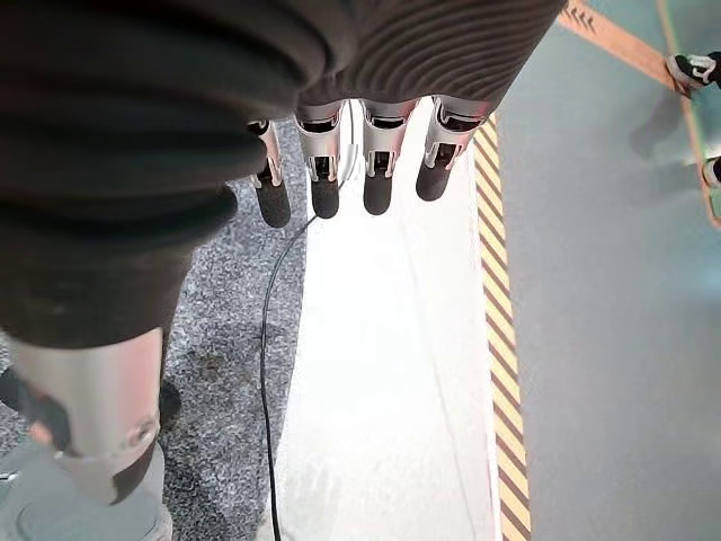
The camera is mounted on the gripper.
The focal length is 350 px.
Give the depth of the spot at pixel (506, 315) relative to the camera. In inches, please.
34.4 in
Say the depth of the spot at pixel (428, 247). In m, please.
0.801 m
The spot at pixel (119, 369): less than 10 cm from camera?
yes
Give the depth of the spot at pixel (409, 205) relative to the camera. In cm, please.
79.9 cm
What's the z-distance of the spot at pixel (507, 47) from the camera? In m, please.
0.075 m
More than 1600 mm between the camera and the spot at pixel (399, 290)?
no
